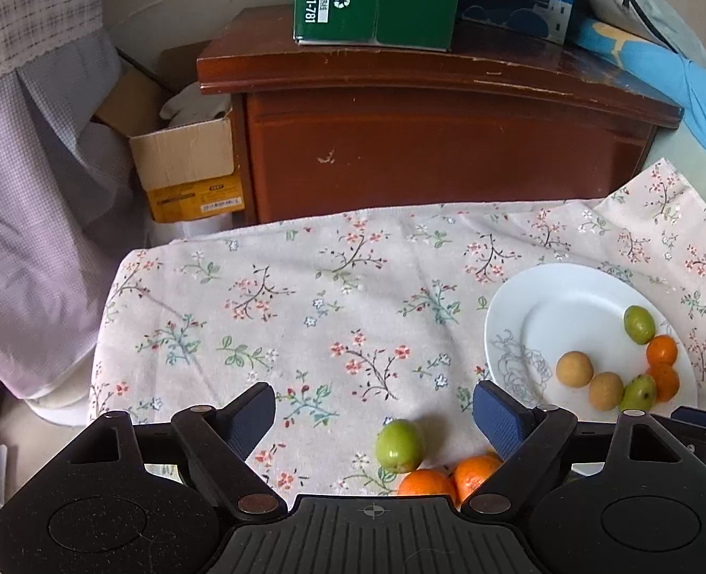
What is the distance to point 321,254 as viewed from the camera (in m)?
0.343

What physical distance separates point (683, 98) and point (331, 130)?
410 mm

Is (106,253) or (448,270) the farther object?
(106,253)

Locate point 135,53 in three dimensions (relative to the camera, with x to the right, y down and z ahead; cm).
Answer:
(-38.9, -41.1, 53.2)

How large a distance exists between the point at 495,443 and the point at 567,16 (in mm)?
566

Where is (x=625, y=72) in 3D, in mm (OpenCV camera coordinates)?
(348, -283, 367)

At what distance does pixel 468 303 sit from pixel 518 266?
0.231 ft

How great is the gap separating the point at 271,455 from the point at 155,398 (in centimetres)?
9.3

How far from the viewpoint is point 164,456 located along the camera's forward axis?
84 millimetres

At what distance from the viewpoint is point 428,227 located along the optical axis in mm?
363

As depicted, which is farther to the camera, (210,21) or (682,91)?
(210,21)

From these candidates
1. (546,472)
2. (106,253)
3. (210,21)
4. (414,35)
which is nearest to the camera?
(546,472)

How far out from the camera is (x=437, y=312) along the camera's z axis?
304 millimetres

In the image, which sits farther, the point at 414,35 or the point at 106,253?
the point at 106,253

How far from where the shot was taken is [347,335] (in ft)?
0.954

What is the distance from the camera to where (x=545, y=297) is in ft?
1.022

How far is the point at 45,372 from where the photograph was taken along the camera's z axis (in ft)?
1.351

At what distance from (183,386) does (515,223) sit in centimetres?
34.8

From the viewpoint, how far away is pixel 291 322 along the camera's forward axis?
0.975 feet

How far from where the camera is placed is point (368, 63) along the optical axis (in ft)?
0.827

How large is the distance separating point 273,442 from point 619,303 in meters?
0.317

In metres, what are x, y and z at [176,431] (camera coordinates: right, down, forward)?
(-0.046, 0.036, 0.089)

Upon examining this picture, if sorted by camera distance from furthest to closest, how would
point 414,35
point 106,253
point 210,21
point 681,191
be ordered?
point 210,21
point 106,253
point 681,191
point 414,35
